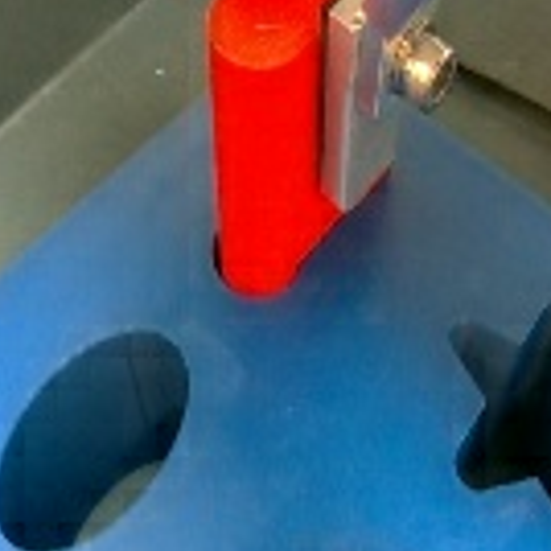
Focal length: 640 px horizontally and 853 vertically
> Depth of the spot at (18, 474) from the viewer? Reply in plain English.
The spot at (18, 474) sits about 14.5 cm away.
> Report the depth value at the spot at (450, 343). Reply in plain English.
Roughly 14.9 cm.
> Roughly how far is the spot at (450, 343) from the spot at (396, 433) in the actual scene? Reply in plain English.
~2.3 cm
